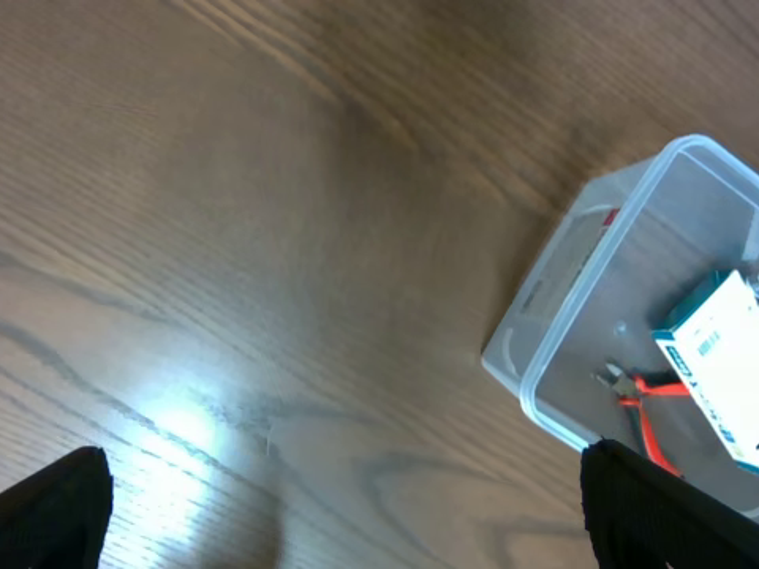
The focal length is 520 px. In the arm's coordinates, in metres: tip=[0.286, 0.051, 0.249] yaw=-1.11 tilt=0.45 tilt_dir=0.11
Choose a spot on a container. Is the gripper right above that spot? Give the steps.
Container: pixel (679, 218)
Spot straight below the gripper: (299, 320)
Gap right in the picture ≈ 0.282 m
Gap up in the picture ≈ 0.075 m
Picture right, in the arm's axes = (cos(yaw), sin(yaw)) = (cos(-1.11), sin(-1.11)) = (0.445, -0.896)
Picture up, in the arm's axes = (-sin(yaw), cos(yaw)) = (0.896, 0.445)
Move = gap right × picture right + gap up × picture up = 0.282 × (0.445, -0.896) + 0.075 × (0.896, 0.445) = (0.193, -0.219) m
Goal = tip + move = (0.286, 0.051) + (0.193, -0.219) = (0.479, -0.168) m
Distance to move = √(0.193² + (-0.219)²) = 0.292 m
Lined up (within 0.02 m)? 0.292 ≥ 0.02, so no
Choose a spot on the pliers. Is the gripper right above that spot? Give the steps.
Pliers: pixel (633, 388)
Spot straight below the gripper: (299, 320)
Gap right in the picture ≈ 0.251 m
Gap up in the picture ≈ -0.053 m
Picture right, in the arm's axes = (cos(yaw), sin(yaw)) = (cos(-1.11), sin(-1.11)) = (0.445, -0.896)
Picture up, in the arm's axes = (-sin(yaw), cos(yaw)) = (0.896, 0.445)
Move = gap right × picture right + gap up × picture up = 0.251 × (0.445, -0.896) + (-0.053) × (0.896, 0.445) = (0.064, -0.248) m
Goal = tip + move = (0.286, 0.051) + (0.064, -0.248) = (0.350, -0.197) m
Distance to move = √(0.064² + (-0.248)²) = 0.256 m
Lined up (within 0.02 m)? 0.256 ≥ 0.02, so no
